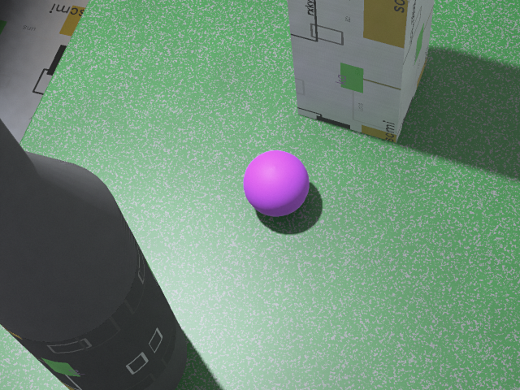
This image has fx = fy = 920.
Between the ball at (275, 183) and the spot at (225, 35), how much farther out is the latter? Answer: 104mm
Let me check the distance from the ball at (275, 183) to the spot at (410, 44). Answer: 118mm
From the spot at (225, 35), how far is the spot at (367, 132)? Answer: 134mm
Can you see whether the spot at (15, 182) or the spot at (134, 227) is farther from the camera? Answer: the spot at (134, 227)
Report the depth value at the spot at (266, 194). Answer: 576mm
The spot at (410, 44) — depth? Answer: 546mm
